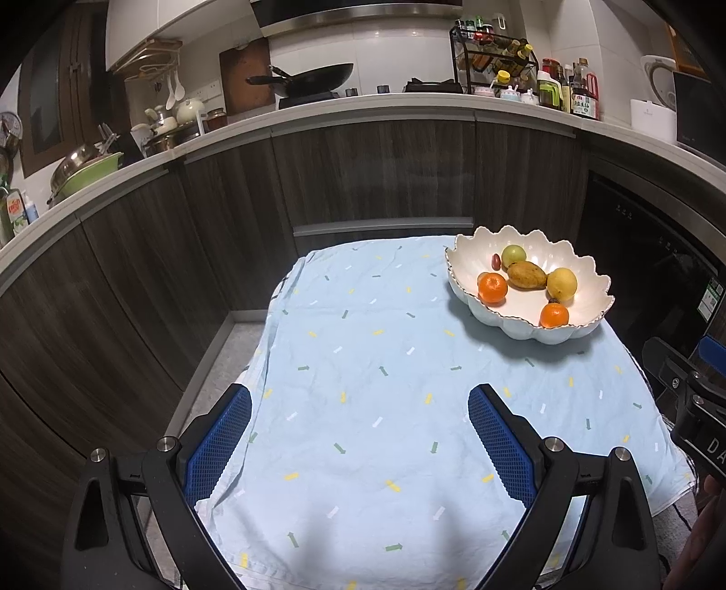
Calculate the distance from the white scalloped bowl at (467,253) to the light blue patterned cloth at (363,363). Answer in mm. -> 274mm.
Pixel (278,314) — depth, in mm? -> 430mm.
Give the depth of pixel (444,506) relative to the camera. Answer in mm. -> 198mm.
what depth is the light blue patterned cloth at (363,363) at
Answer in mm. -> 350mm.
Estimate the distance between the camera and the white scalloped bowl at (467,253). Answer in mm. -> 461mm.
Please report the distance between the lens and the wok at (313,79). Answer in mm. -> 711mm.
Which of these is closer to the viewer: pixel (490,406) or pixel (460,479)? -> Pixel (490,406).
